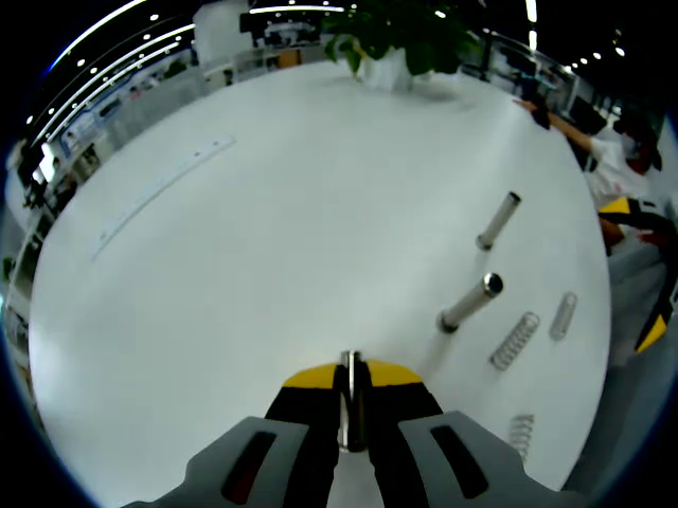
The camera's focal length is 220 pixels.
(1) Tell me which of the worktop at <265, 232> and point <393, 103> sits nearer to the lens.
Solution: worktop at <265, 232>
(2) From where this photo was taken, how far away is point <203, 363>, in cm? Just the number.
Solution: 11.6
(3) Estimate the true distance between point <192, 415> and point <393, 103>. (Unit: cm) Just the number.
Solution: 53.3
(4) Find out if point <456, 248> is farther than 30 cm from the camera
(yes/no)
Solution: No
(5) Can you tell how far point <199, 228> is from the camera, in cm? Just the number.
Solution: 17.9
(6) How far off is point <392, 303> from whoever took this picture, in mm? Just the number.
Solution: 143
